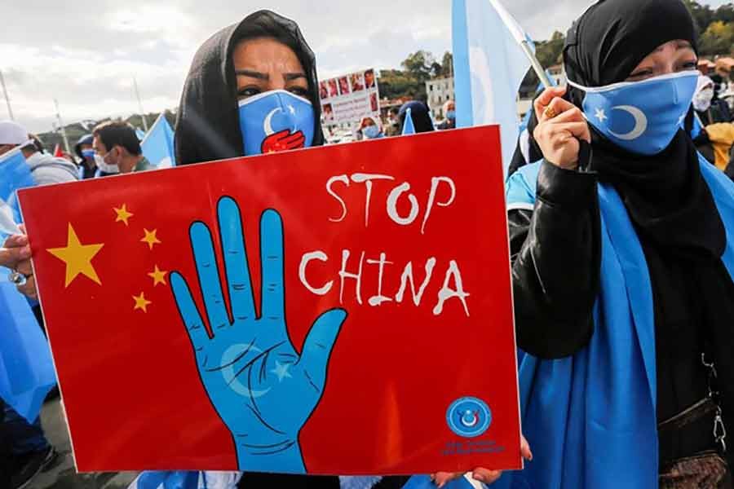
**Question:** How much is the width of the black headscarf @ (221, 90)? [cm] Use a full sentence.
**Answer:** Side to side, the width of the black headscarf @ (221, 90) is about 29.6 centimetres.

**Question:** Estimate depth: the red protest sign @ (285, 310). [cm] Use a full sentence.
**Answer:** The red protest sign @ (285, 310) lies at roughly 79.2 centimetres from the camera.

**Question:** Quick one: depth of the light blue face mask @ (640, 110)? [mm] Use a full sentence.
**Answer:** Seen from the camera, the light blue face mask @ (640, 110) lies at a depth of 924 millimetres.

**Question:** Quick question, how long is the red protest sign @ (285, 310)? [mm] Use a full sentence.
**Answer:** The maximum extent of the red protest sign @ (285, 310) is roughly 611 millimetres.

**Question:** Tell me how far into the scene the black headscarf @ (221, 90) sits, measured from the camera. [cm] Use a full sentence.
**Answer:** The black headscarf @ (221, 90) sits 96.2 centimetres from the camera.

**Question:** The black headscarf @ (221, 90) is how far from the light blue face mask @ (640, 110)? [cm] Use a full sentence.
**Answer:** The distance of the light blue face mask @ (640, 110) from the black headscarf @ (221, 90) is about 65.3 centimetres.

